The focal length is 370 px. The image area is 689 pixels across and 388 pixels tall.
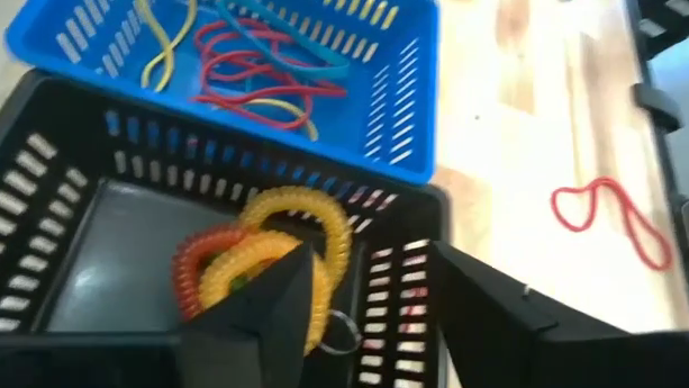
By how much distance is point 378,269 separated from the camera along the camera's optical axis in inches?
6.88

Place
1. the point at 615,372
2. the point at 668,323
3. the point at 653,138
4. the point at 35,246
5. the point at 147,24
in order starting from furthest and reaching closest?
the point at 653,138
the point at 668,323
the point at 147,24
the point at 35,246
the point at 615,372

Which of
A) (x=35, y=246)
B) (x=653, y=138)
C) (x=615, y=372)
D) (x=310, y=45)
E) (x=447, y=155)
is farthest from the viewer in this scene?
(x=653, y=138)

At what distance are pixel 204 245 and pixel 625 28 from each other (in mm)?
486

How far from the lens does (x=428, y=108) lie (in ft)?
0.536

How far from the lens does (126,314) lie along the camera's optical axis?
0.143 meters

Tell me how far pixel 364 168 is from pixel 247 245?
5.2 cm

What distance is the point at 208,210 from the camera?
0.167 m

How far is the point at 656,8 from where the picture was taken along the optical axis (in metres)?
0.542

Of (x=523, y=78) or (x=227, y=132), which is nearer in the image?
(x=227, y=132)

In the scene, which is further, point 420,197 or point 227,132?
point 420,197

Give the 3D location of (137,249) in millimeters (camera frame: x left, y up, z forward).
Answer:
(87, -23, 152)

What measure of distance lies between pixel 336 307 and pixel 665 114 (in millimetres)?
380

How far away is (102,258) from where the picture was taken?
0.479 ft

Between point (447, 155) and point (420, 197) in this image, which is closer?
point (420, 197)

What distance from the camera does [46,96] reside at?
114 mm

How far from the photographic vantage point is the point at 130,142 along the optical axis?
0.136 m

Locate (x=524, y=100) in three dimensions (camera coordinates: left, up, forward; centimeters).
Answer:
(-14.2, 7.3, 28.6)

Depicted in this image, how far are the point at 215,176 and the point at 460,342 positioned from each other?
0.365 feet

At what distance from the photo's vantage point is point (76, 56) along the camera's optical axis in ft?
0.461

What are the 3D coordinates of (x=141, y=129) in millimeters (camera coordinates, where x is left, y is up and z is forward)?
(74, 23, 131)

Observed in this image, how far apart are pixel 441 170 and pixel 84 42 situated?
19.2 cm

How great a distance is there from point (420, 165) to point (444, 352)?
73mm
